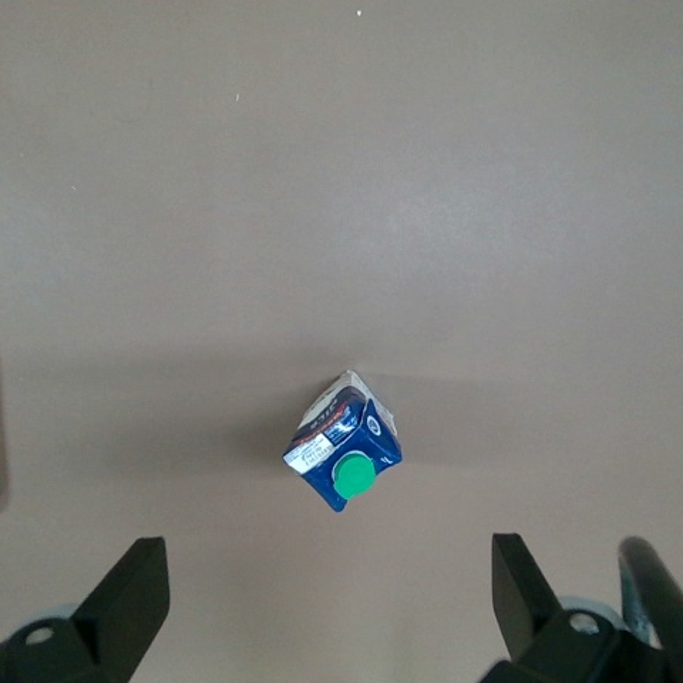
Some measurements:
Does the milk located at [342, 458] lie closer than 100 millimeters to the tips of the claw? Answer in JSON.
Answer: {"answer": false}
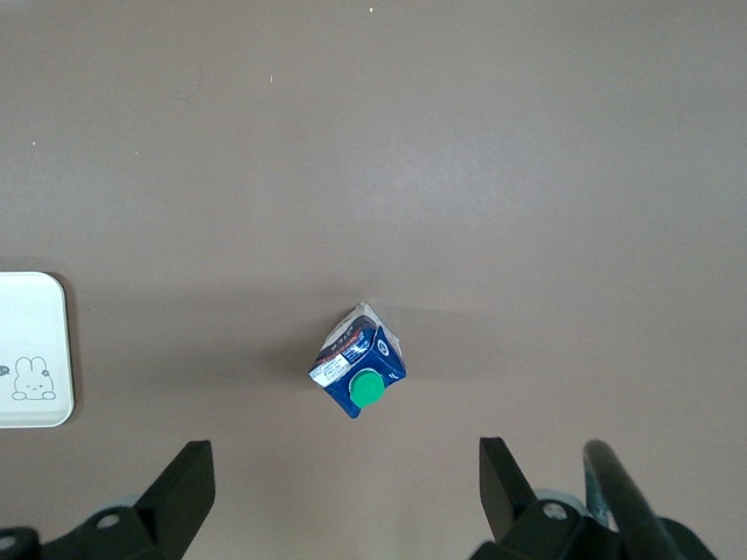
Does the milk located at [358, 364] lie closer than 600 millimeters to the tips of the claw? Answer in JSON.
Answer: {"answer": true}
